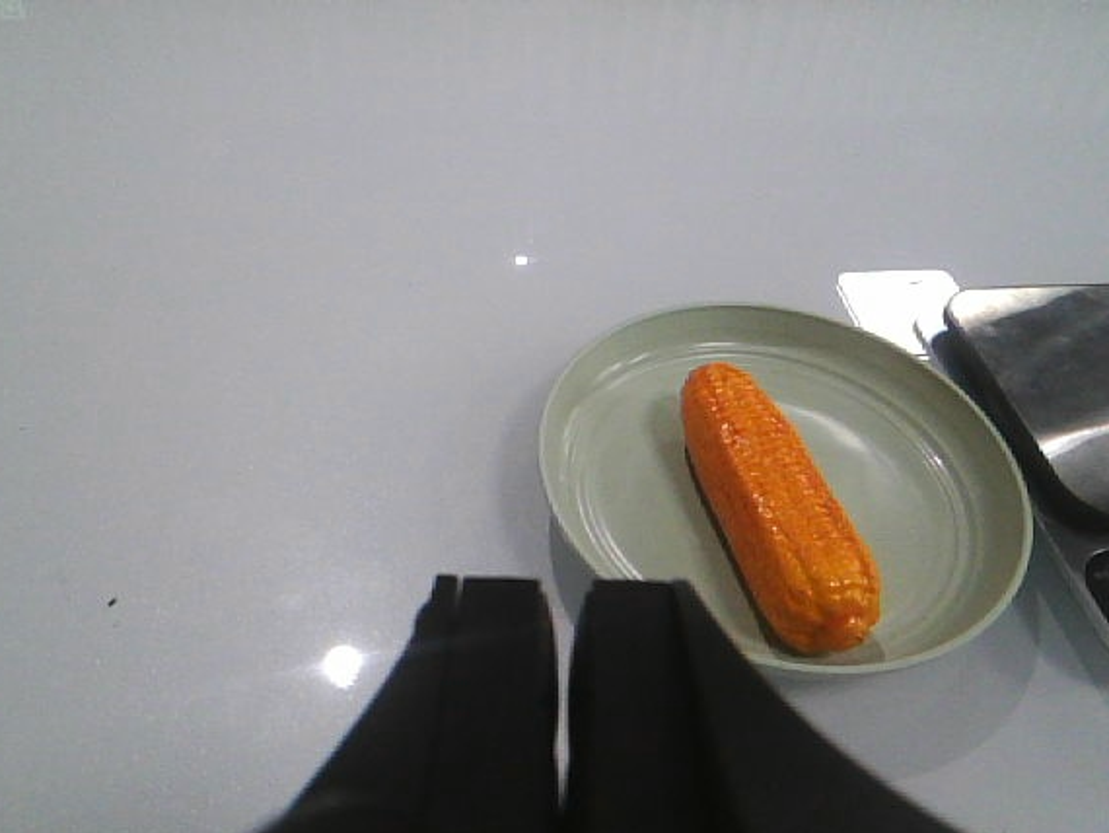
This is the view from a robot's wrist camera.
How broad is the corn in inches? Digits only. 1.7
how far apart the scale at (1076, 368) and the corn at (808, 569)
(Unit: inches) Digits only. 7.3
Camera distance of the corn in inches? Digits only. 13.2
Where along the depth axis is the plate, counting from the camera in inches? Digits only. 16.5
